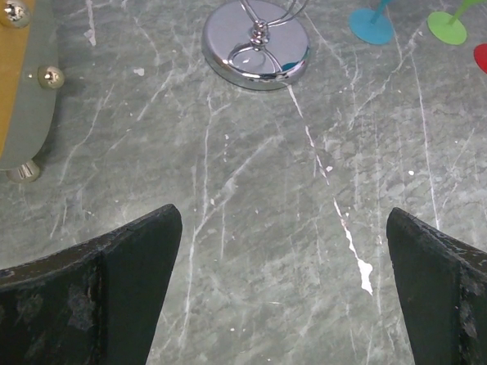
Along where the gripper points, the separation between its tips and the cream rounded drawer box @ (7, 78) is 14 cm.
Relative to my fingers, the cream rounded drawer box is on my left.
